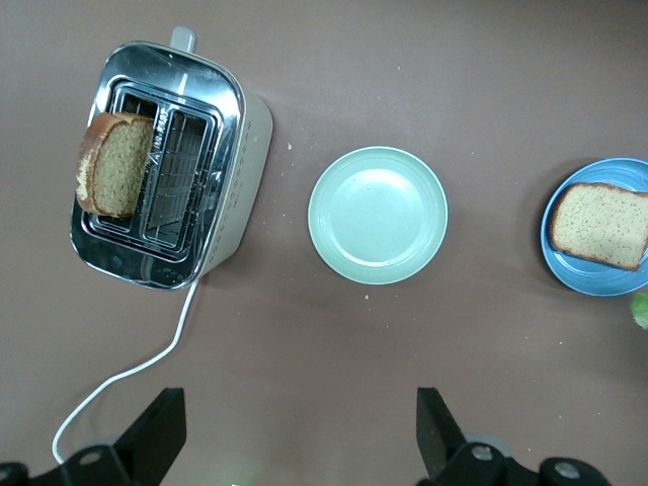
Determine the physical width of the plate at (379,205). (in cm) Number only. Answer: 19.8
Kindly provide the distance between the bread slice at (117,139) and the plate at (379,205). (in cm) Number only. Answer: 34.5
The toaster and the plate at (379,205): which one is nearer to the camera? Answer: toaster
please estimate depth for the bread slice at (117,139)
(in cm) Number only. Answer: 37.3
